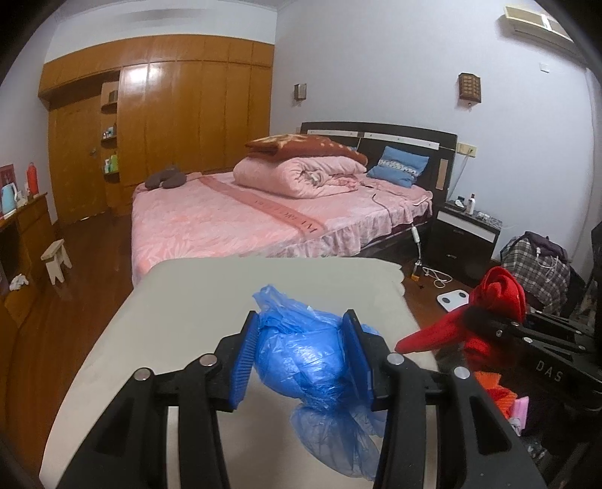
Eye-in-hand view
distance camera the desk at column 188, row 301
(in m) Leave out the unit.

0.38

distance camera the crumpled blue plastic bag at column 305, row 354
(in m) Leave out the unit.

0.10

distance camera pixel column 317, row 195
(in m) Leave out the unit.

1.23

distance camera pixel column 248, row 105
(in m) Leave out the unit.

2.84

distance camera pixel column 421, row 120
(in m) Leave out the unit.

1.54

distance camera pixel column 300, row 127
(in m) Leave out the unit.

2.71

